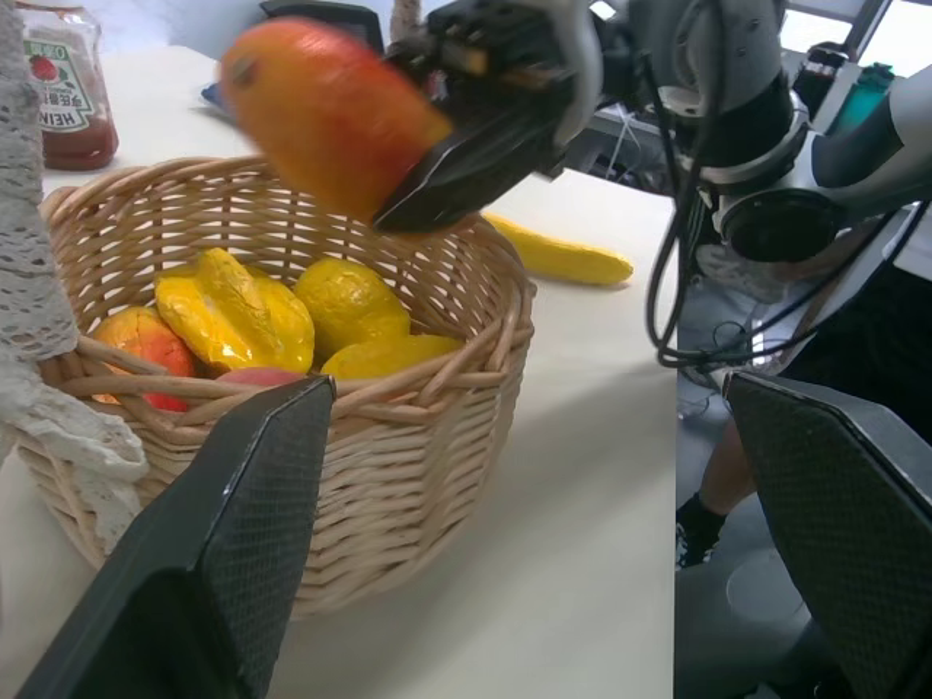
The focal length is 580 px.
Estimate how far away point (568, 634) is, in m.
0.23
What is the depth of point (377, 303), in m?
0.29
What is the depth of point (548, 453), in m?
0.30
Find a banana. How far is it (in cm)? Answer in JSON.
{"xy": [561, 257], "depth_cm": 47.0}
